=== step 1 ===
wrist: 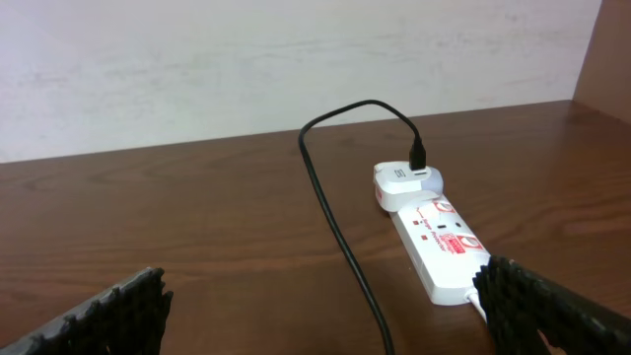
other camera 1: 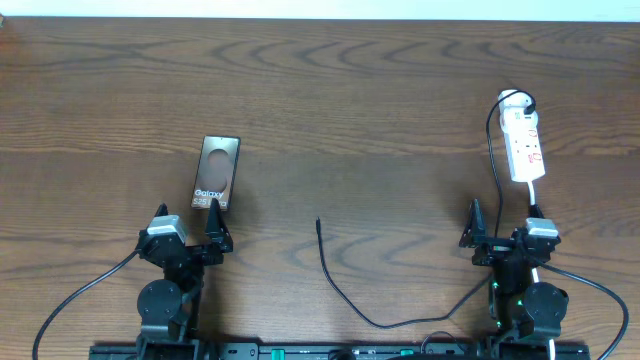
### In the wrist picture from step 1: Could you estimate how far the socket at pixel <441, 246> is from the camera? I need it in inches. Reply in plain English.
About 11.7 in from the camera.

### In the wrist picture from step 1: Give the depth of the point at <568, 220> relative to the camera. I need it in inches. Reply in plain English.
Roughly 13.7 in.

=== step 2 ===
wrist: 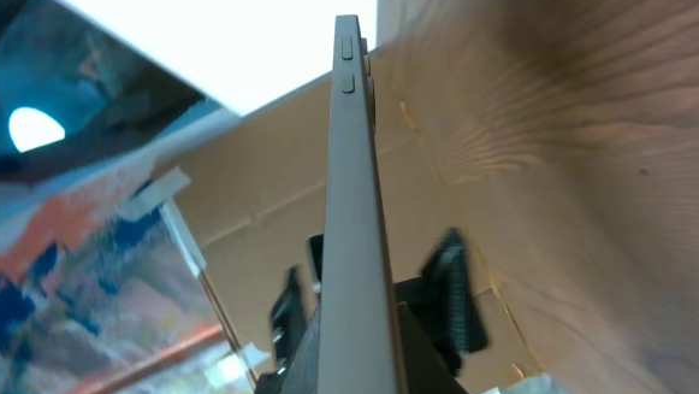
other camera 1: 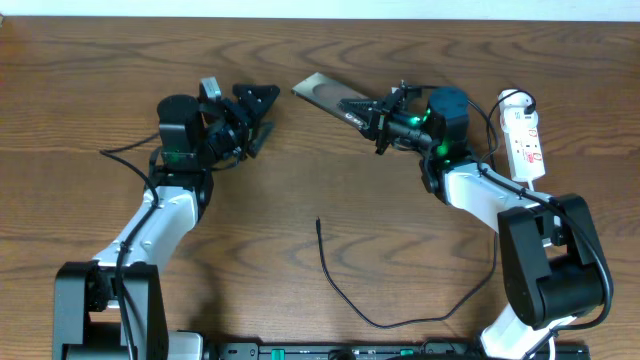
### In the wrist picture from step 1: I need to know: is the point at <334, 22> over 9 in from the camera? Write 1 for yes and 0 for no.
1

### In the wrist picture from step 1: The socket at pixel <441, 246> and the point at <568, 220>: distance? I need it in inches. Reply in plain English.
Roughly 6.7 in.

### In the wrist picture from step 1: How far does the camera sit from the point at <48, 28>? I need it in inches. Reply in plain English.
Close to 19.8 in.

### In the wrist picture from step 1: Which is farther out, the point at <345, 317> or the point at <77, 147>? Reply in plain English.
The point at <77, 147> is farther.

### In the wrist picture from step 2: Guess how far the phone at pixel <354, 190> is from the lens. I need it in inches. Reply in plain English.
Roughly 3.6 in.

